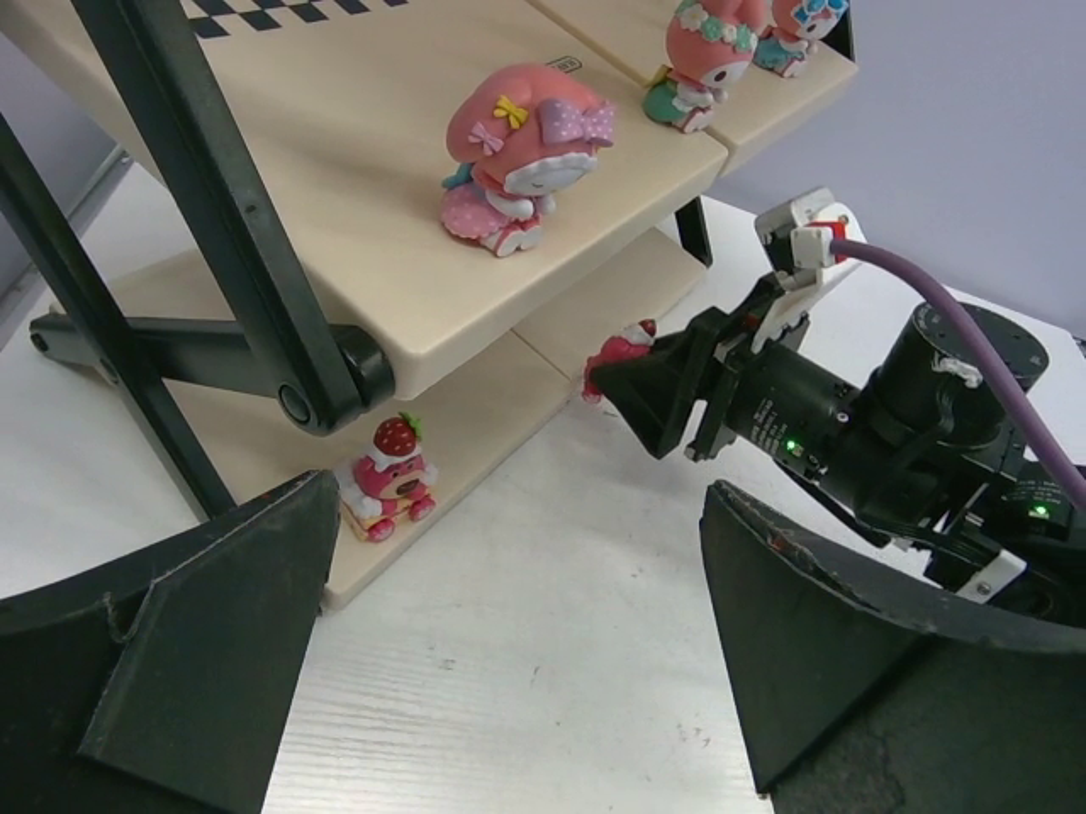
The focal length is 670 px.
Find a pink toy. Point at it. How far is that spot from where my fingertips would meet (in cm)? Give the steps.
Where the fingertips would meet: at (517, 491), depth ≈ 14.9 cm
Pink toy: at (530, 131), depth ≈ 18.9 cm
Forward = object depth - fingertip depth = 18.9 - 14.9 = 4.0 cm
Right of the fingertips ≈ 0.2 cm
Down from the fingertips ≈ -9.8 cm
Total distance = √(forward² + right² + down²) = √(4.0² + 0.2² + (-9.8)²) = 10.6 cm
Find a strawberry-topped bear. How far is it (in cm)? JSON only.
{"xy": [386, 484], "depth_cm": 34.3}
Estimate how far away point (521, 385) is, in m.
0.48
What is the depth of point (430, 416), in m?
0.43
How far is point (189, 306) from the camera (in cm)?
40.3
